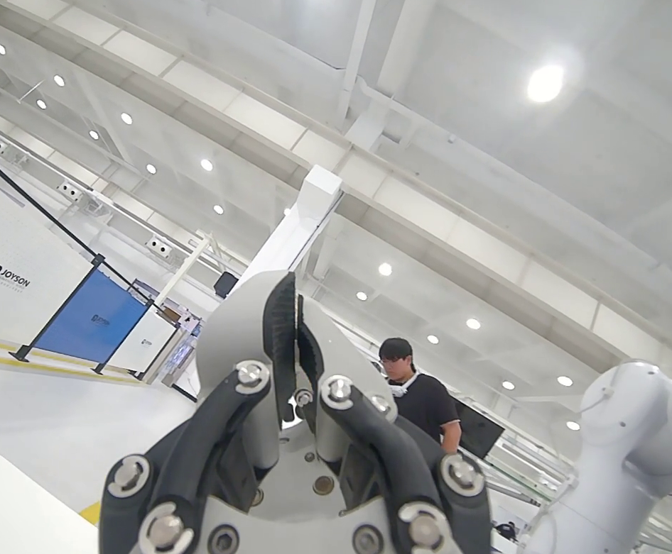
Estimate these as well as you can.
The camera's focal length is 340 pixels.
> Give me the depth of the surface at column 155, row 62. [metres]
5.225 m.
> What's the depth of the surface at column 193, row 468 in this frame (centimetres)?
7.3 cm.
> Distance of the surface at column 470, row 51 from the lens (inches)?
151.6 in.
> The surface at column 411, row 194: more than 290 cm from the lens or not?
Yes.
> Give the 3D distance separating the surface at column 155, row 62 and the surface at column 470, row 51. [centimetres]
458.2 cm.
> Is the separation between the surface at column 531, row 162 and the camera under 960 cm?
Yes.
